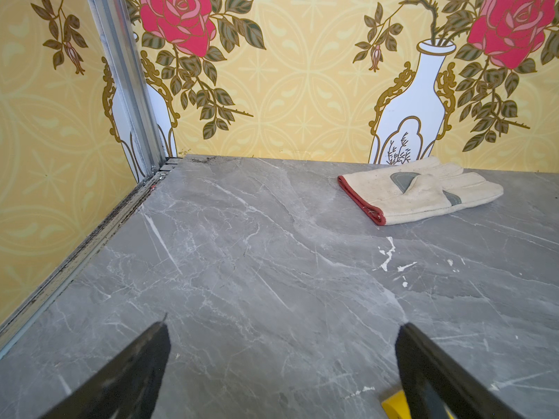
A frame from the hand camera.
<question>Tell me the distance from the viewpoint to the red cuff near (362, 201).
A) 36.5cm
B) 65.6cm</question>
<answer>A) 36.5cm</answer>
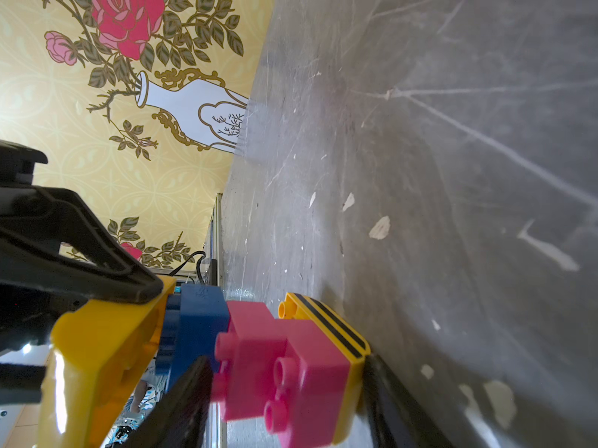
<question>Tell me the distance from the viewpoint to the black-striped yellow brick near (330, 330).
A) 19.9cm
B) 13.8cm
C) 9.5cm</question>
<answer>C) 9.5cm</answer>
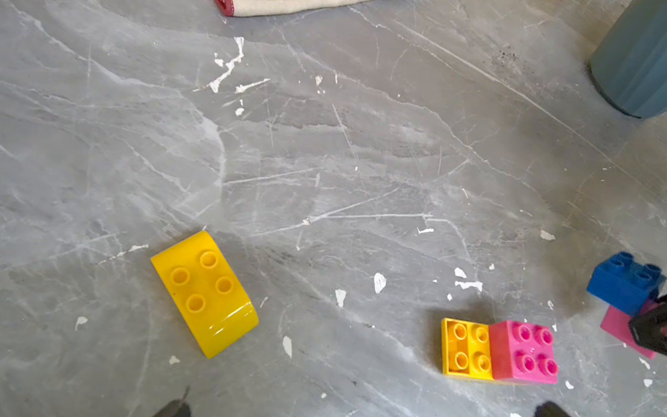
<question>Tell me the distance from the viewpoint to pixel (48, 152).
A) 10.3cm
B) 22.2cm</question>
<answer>B) 22.2cm</answer>
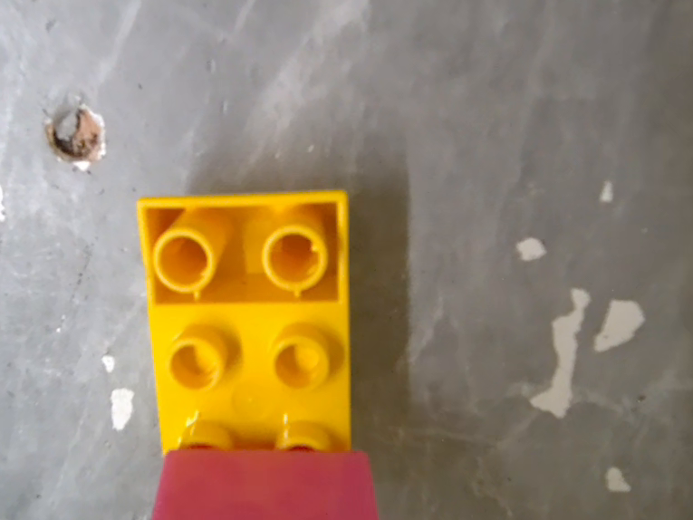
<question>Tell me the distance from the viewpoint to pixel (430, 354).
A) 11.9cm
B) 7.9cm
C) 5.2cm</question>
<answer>A) 11.9cm</answer>
